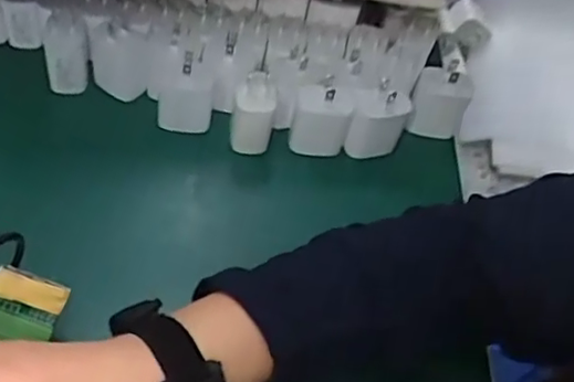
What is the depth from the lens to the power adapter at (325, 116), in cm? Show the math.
Opposite edges: (321, 84), (321, 156)
Physical size parallel to the image plane ≈ 5.3 cm
Size in pixels = 156 - 84 = 72 px
Focal length ≈ 680 px
Distance = focal length * physical size / size in pixels = 680 * 5.3 / 72 = 50.1 cm
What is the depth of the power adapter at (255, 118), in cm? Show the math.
Opposite edges: (260, 71), (246, 154)
Physical size parallel to the image plane ≈ 6.3 cm
Size in pixels = sqrt((260 - 246)^2 + (154 - 71)^2) = 84 px
Distance = focal length * physical size / size in pixels = 680 * 6.3 / 84 = 51.0 cm
